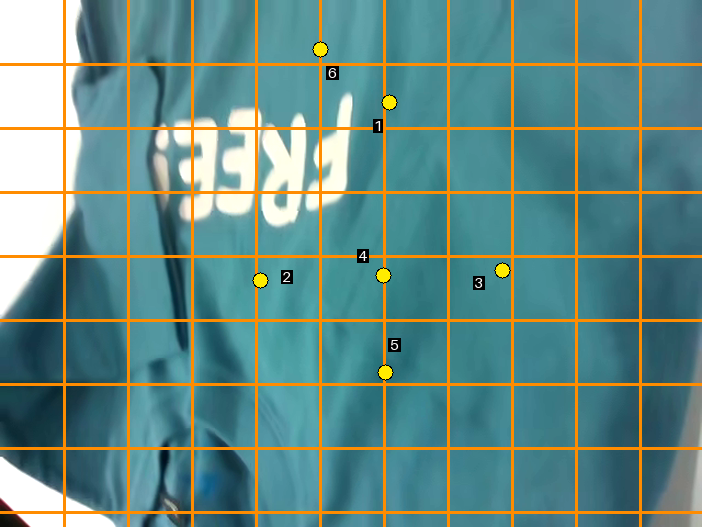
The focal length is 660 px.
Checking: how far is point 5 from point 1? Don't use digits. Eleven centimetres.
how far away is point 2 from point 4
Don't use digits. Nine centimetres.
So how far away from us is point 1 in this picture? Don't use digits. Twenty-seven centimetres.
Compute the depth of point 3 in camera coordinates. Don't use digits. Twenty-two centimetres.
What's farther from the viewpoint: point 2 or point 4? Point 2.
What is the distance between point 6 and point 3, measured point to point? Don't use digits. Fifteen centimetres.
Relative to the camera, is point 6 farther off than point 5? Yes.
